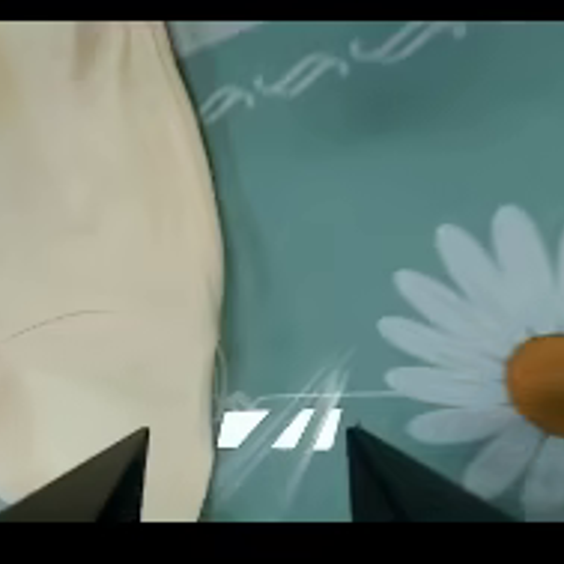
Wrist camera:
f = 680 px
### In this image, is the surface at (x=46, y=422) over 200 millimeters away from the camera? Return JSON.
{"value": true}

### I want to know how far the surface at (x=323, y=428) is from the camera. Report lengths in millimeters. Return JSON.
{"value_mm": 268}

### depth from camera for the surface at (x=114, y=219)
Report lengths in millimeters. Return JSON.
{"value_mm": 280}

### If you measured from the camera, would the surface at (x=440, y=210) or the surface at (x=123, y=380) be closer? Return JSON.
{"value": "surface at (x=440, y=210)"}

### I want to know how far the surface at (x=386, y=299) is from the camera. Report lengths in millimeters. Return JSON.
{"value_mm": 227}

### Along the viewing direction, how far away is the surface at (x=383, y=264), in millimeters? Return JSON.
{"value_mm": 222}

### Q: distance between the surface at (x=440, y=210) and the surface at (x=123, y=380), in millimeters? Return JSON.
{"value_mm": 174}

